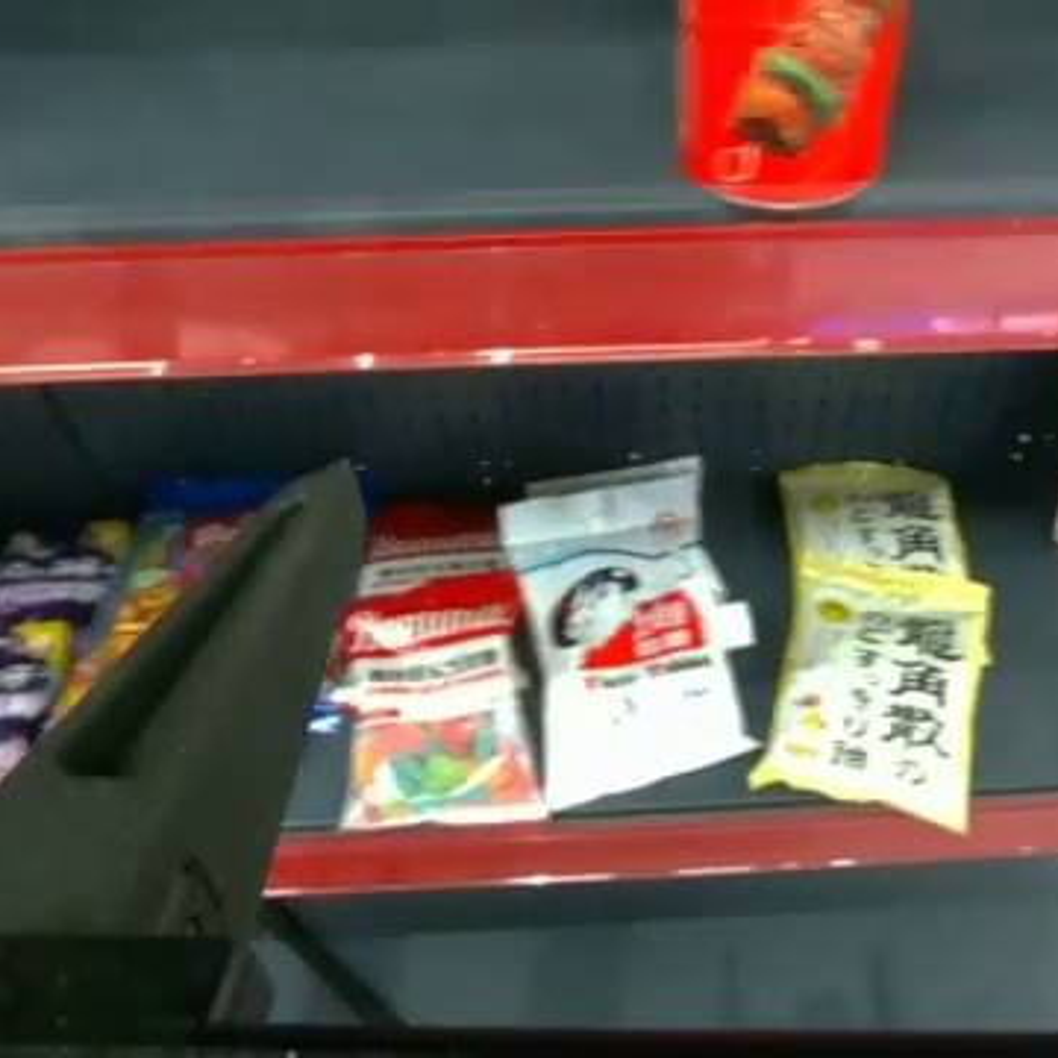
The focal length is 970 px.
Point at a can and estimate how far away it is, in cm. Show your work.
Location: (789, 60)
Opposite edges: (680, 105), (891, 105)
Span in pixels = 891 - 680 = 211 px
Physical span ≈ 6.2 cm
Depth = focal length · physical span / span in pixels = 970 · 6.2 / 211 = 28.5 cm
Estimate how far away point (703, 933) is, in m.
0.951
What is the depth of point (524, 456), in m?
0.774
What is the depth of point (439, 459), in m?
0.772
